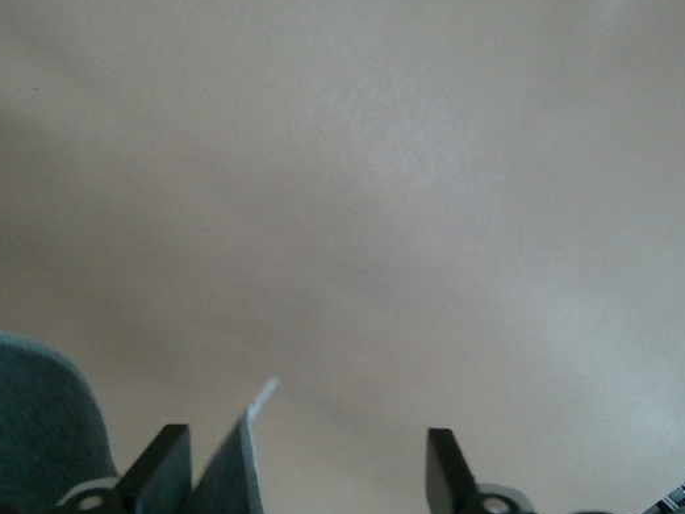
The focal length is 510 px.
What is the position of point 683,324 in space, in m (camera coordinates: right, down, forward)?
(0.527, 0.104, 0.782)

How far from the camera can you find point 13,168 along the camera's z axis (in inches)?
15.52

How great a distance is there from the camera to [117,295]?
1.544 feet

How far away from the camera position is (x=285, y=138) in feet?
1.476

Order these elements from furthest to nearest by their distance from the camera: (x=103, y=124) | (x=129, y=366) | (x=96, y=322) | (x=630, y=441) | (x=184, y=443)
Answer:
(x=630, y=441) → (x=129, y=366) → (x=96, y=322) → (x=103, y=124) → (x=184, y=443)

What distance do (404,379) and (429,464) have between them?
50.9cm

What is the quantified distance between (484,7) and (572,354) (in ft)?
1.650

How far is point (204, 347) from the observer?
0.529 meters

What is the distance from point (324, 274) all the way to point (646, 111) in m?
0.395

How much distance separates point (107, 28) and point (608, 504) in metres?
1.170

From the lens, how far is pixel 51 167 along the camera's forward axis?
40.2 centimetres

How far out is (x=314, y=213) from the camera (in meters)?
0.494

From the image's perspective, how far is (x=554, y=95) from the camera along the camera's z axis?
51.3cm

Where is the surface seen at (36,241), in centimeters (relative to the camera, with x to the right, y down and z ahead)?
(-25.8, -1.3, 42.5)

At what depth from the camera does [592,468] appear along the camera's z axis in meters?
0.921

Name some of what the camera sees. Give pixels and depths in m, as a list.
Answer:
- cloth [226,510]: 0.141 m

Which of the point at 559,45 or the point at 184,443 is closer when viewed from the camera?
the point at 184,443

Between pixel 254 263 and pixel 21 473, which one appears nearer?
pixel 21 473
